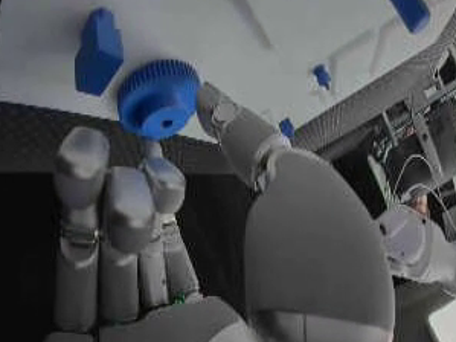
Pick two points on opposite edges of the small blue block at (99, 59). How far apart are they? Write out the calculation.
True size: about 3.1 cm
Opposite edges: (99, 8), (99, 95)
Size in pixels = 95 - 8 = 87 px
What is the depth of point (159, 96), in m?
0.118
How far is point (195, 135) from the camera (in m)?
0.225
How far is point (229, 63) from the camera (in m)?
0.138
